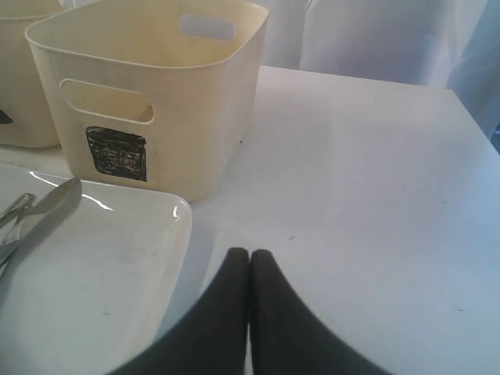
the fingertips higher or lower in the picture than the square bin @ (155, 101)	lower
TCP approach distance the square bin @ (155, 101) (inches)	8
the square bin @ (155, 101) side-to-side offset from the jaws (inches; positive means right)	-3
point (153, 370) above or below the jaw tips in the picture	below
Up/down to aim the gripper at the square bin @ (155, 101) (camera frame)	up
